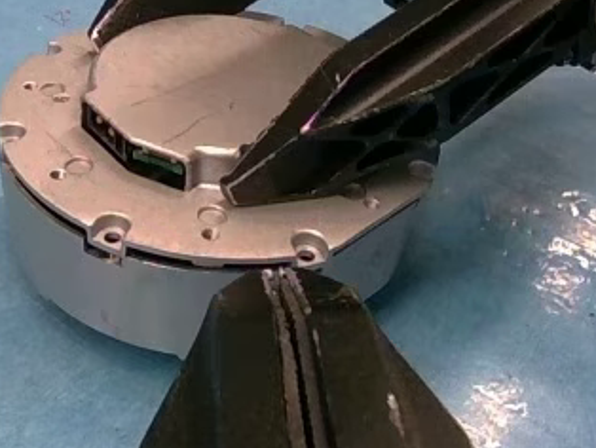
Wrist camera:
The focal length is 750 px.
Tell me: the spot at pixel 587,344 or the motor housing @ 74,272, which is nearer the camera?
The nearer one is the motor housing @ 74,272.
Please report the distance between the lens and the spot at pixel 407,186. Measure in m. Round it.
Close to 0.14 metres.
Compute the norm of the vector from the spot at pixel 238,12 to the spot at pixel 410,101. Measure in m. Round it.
It comes to 0.07 metres.
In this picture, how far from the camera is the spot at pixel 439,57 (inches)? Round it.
Somewhere near 5 inches.
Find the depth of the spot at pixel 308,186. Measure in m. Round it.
Estimated at 0.13 metres.
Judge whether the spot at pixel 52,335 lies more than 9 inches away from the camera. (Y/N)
N.
